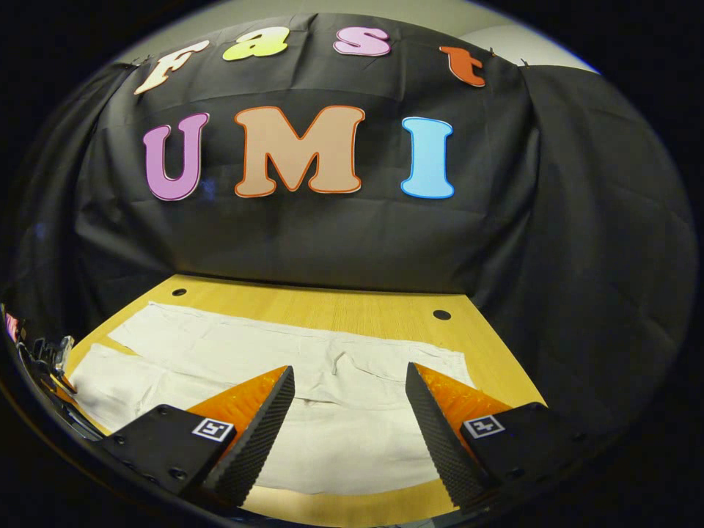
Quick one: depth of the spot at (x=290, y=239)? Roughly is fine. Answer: 67 cm.
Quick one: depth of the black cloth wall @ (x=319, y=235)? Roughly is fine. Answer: 67 cm.
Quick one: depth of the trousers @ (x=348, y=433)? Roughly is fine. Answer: 25 cm.
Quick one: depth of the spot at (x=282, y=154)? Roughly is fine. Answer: 57 cm.
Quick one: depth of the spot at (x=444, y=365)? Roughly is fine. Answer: 41 cm.
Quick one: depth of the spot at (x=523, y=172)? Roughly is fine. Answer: 64 cm.
